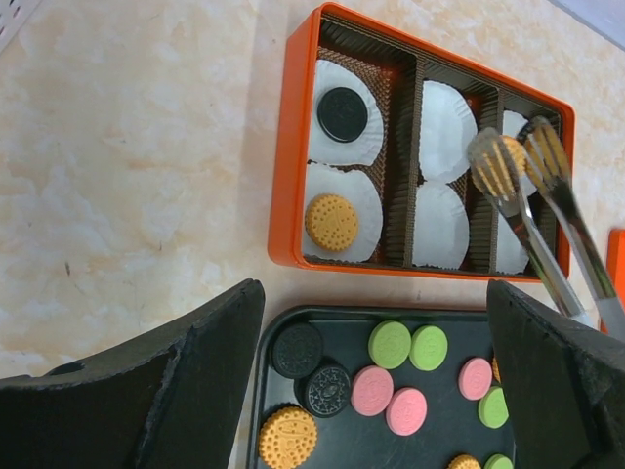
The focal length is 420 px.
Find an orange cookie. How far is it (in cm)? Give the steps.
Pixel: (330, 212)
Edges: (331, 194), (331, 250)
Apparent size = 250 - 194 = 56 px
True size ≈ 4.7 cm
Distance = focal length * true size / apparent size = 420 * 4.7 / 56 = 35.2 cm
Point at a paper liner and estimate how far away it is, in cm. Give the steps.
Pixel: (330, 151)
Edges: (343, 166), (352, 72)
Apparent size = sqrt((352 - 343)^2 + (166 - 72)^2) = 94 px
True size ≈ 8.5 cm
Distance = focal length * true size / apparent size = 420 * 8.5 / 94 = 38.0 cm
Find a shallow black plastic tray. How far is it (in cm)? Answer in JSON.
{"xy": [358, 445], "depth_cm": 38.4}
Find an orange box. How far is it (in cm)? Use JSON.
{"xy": [339, 34], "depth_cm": 34.7}
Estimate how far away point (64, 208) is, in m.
0.272
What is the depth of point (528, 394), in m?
0.109
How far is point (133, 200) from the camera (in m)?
0.293
